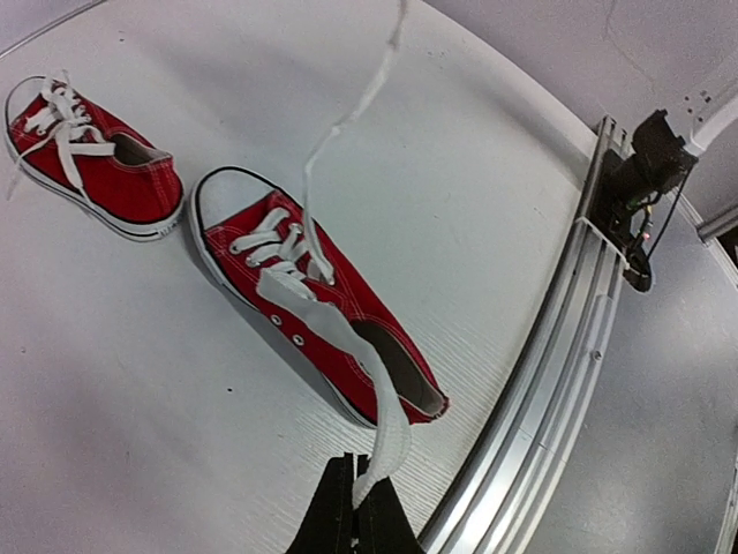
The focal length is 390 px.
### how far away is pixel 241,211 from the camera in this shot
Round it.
It's roughly 0.28 m from the lens.

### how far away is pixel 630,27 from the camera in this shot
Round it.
It's roughly 0.44 m from the lens.

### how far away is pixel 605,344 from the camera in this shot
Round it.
It's roughly 0.38 m from the lens.

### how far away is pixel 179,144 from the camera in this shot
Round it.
It's roughly 0.34 m from the lens.

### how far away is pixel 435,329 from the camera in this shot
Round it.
It's roughly 0.34 m from the lens.

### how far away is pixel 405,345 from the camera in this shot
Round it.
It's roughly 0.26 m from the lens.

